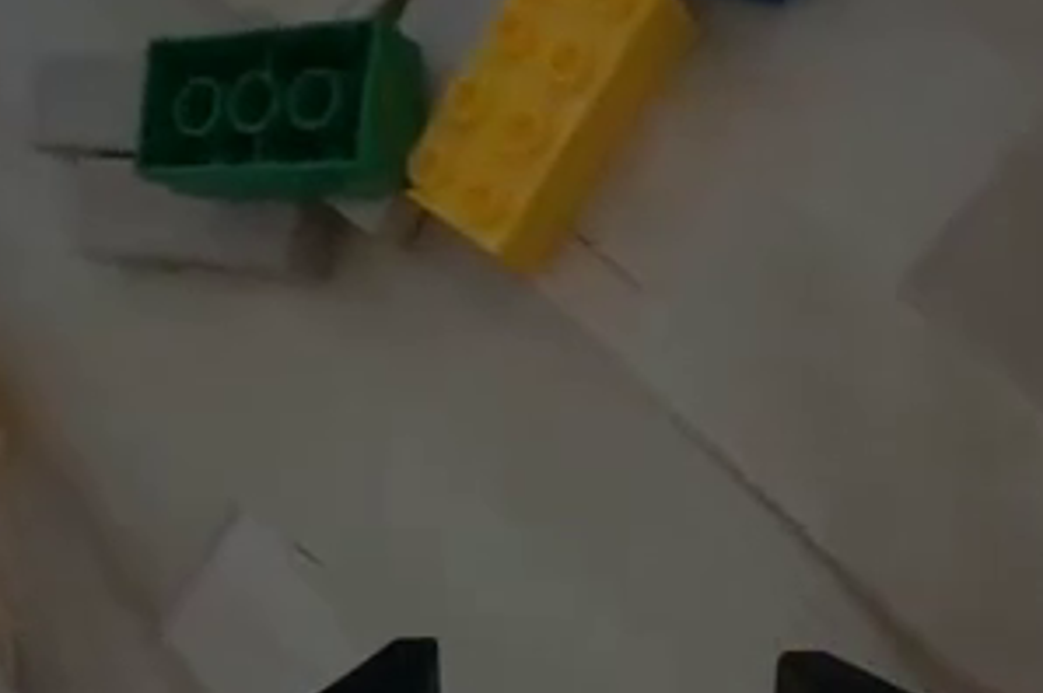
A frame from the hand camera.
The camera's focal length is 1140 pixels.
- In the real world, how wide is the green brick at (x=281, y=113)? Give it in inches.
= 1.4
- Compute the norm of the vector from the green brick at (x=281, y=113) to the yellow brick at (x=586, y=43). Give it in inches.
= 2.7
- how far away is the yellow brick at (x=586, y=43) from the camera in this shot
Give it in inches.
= 9.1
